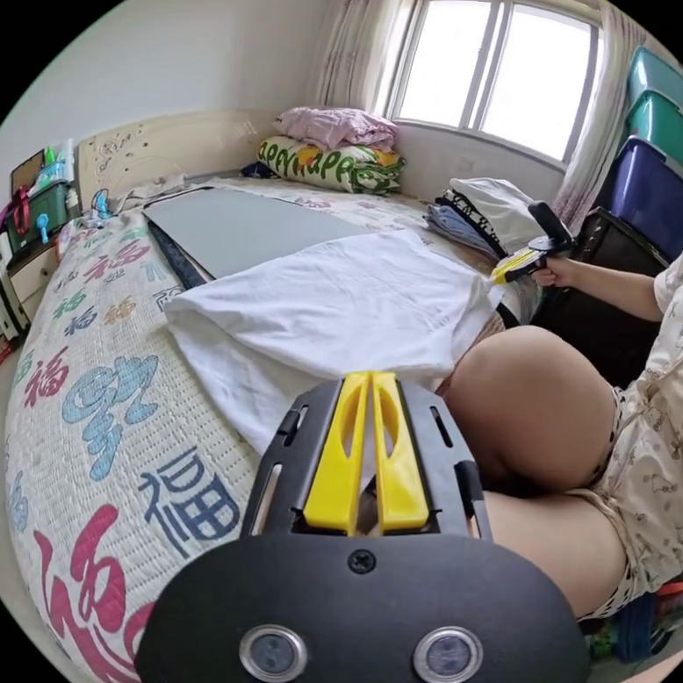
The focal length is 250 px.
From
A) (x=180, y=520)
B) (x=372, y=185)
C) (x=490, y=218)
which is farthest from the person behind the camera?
(x=372, y=185)

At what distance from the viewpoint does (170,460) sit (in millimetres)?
320

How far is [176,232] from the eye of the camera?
1.027 metres

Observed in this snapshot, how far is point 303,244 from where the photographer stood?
3.041 ft

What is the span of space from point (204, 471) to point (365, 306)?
51.2 cm

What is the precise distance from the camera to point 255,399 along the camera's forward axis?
421 mm

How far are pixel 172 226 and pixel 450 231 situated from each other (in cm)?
162.8

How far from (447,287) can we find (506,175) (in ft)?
7.676

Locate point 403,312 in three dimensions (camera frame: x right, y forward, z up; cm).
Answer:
(16.3, 64.3, 8.0)

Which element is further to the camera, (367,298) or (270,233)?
(270,233)

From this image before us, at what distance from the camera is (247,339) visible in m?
0.510

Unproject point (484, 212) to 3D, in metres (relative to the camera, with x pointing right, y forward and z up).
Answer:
(0.790, 1.173, 0.769)

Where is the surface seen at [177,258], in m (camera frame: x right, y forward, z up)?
(-0.626, 0.813, 0.327)

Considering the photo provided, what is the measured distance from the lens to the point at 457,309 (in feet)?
2.179

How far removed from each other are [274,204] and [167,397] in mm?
1424

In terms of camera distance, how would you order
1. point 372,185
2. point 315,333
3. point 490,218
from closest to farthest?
point 315,333, point 490,218, point 372,185

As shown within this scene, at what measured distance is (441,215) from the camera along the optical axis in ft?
4.579

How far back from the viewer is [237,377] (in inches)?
17.86

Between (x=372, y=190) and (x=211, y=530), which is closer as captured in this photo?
(x=211, y=530)

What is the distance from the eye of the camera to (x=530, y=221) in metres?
1.003

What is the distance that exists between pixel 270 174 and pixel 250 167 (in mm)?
363

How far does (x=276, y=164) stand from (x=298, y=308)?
3034mm

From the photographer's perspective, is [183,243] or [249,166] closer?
[183,243]
